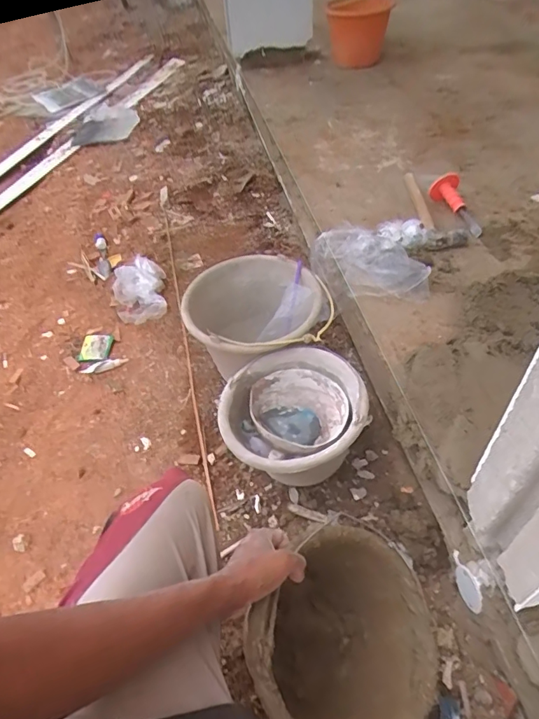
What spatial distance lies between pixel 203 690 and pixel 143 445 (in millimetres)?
584

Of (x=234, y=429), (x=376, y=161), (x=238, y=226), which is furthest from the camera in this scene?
(x=238, y=226)

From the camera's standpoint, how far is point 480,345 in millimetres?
848

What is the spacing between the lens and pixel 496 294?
96.6 centimetres

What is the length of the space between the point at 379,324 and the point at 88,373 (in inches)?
27.96

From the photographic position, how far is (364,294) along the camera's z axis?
3.361ft

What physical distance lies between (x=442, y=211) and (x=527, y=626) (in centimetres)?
93.2

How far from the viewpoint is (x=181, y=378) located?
1120 mm

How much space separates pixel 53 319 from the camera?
1.342m

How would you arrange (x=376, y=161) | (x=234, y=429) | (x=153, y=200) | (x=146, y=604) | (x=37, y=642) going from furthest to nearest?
(x=153, y=200) → (x=376, y=161) → (x=234, y=429) → (x=146, y=604) → (x=37, y=642)

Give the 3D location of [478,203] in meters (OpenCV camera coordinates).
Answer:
(0.529, -0.396, 1.211)

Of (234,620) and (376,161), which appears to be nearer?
(234,620)

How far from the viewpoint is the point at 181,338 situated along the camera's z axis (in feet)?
3.924

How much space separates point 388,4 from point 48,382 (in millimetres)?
1828

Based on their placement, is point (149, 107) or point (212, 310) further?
point (149, 107)

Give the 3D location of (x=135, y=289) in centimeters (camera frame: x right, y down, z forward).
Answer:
(-35.9, -18.9, 128.6)

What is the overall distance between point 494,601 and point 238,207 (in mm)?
1328

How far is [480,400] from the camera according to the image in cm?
76.5

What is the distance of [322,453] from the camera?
2.515 ft

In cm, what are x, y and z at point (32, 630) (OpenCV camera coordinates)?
(-18.4, 21.1, 37.3)

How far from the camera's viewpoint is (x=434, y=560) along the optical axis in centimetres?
77.2

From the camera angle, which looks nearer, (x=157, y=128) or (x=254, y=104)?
(x=254, y=104)

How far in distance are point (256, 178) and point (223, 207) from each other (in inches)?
7.95
